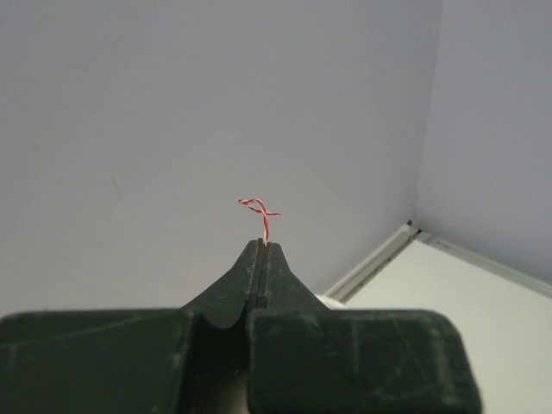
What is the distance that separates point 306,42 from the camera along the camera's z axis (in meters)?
0.354

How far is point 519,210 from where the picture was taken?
56.2cm

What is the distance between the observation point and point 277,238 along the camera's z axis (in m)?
0.450

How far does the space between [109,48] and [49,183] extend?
106 millimetres

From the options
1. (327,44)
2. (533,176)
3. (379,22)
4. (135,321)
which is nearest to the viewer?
(135,321)

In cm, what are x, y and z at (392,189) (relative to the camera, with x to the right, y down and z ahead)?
(20.9, -4.2, 62.2)

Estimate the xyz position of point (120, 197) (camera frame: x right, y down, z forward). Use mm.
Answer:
(-134, -12, 284)

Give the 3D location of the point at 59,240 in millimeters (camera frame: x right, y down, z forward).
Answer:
(-173, 22, 264)

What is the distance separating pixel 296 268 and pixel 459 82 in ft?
1.309

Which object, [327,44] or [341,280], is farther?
[341,280]

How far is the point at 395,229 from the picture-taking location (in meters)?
0.700

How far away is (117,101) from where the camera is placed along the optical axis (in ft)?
0.832

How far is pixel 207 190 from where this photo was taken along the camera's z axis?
0.343 metres

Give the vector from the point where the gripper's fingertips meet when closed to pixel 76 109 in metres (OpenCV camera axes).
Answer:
(-0.137, -0.089, 0.087)

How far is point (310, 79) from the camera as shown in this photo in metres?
0.379

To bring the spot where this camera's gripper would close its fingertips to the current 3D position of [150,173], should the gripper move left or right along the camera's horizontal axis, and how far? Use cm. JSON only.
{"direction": "left", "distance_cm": 10.6}

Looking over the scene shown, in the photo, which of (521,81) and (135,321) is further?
(521,81)

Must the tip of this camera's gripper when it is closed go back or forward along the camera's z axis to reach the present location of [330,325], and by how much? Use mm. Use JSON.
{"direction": "back", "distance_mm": 116}

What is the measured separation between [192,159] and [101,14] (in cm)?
13.1

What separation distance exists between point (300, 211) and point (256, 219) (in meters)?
0.077

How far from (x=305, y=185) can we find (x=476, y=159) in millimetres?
338

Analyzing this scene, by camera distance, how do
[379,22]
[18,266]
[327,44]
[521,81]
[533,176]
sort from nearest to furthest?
[18,266] < [327,44] < [379,22] < [521,81] < [533,176]

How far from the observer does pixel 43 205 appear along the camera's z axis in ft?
0.809

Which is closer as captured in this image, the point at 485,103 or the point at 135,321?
the point at 135,321

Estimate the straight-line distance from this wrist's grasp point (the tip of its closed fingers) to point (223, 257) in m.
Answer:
0.256

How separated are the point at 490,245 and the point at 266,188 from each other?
1.578ft

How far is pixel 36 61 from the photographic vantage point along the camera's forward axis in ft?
0.693
